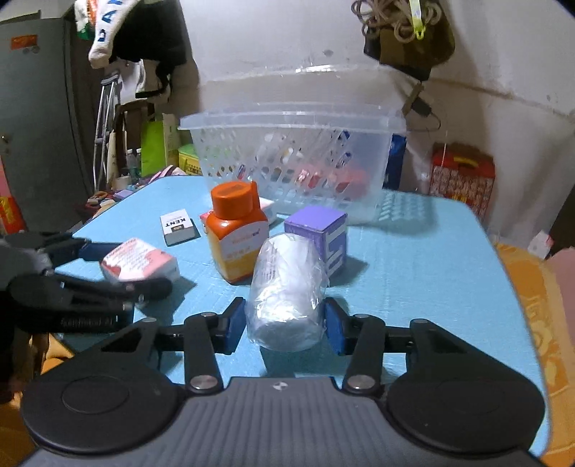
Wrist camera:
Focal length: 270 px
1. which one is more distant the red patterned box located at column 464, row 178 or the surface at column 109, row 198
the surface at column 109, row 198
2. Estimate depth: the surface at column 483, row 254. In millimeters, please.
242 millimeters
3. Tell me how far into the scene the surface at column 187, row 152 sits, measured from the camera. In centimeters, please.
110.8 centimeters
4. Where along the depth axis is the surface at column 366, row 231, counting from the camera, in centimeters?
29.2 centimeters
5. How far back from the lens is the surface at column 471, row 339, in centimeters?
15.7 centimeters
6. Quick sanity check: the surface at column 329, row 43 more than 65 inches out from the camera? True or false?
false
